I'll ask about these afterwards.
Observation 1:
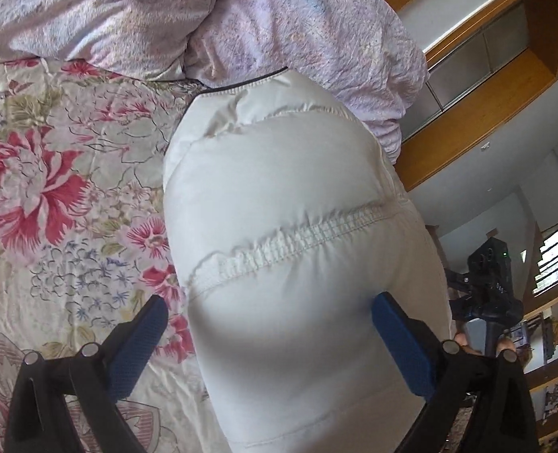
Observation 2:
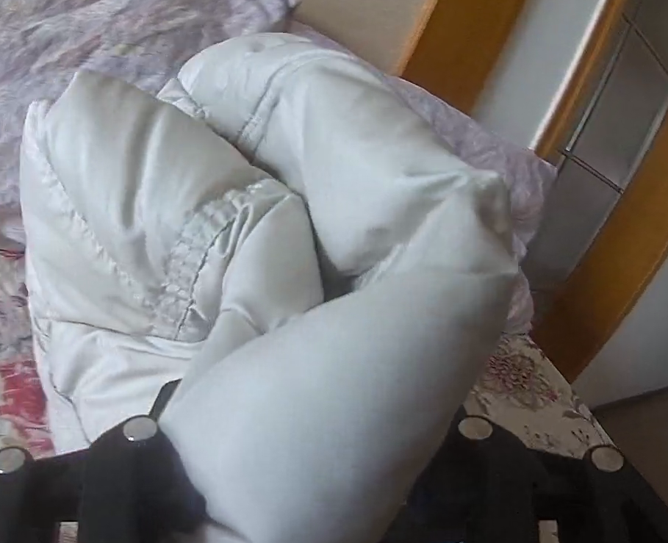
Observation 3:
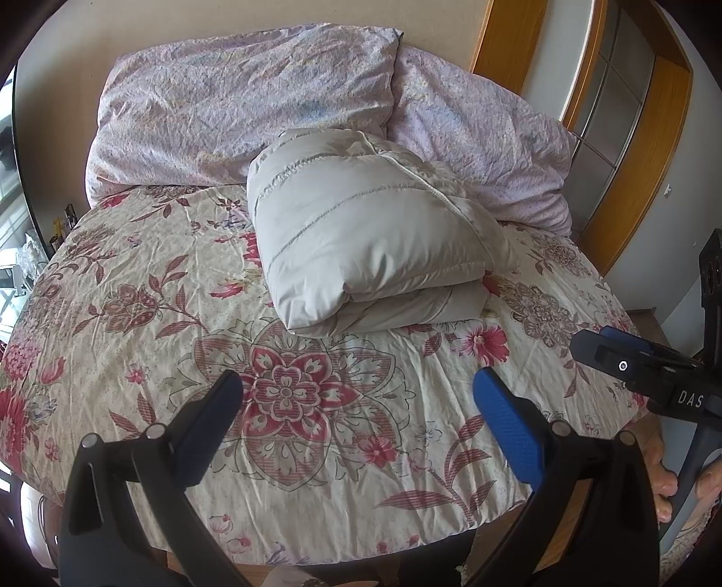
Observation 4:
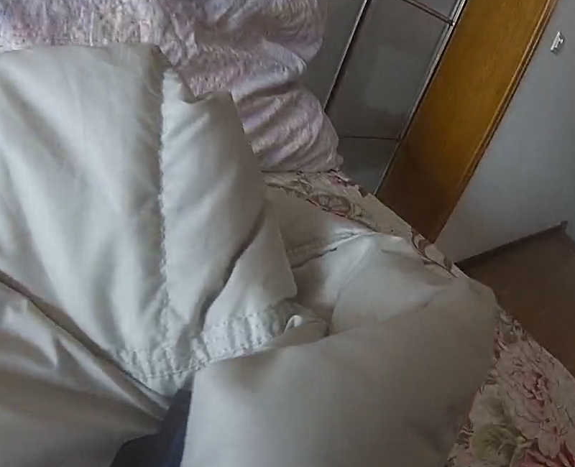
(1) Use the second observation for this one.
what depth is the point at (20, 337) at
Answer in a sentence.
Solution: I'd estimate 33.4 centimetres.
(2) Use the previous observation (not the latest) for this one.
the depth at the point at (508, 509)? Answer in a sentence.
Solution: I'd estimate 16.5 centimetres.
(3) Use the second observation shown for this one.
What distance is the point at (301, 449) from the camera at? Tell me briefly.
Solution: Around 6.7 centimetres.
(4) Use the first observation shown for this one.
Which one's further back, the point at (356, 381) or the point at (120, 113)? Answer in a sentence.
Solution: It would be the point at (120, 113).
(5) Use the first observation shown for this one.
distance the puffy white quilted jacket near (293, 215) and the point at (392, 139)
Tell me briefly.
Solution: About 54.8 centimetres, straight-line.
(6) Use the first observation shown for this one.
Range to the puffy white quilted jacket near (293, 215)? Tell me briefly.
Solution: About 11.5 centimetres from the camera.
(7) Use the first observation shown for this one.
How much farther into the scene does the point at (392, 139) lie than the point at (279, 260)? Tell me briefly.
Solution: By about 43.1 centimetres.
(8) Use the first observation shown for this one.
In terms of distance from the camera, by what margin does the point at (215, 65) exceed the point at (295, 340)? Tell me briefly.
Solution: Just about 18.3 centimetres.
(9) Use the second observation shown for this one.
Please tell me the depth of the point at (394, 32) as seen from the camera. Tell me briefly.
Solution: About 61.9 centimetres.
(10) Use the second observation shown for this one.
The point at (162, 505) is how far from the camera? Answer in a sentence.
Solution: That's 7.0 centimetres.
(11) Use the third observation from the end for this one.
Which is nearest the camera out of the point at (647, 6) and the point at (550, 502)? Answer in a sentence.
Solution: It's the point at (550, 502).
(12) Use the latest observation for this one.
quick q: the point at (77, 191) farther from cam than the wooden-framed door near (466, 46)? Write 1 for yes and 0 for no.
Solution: 0
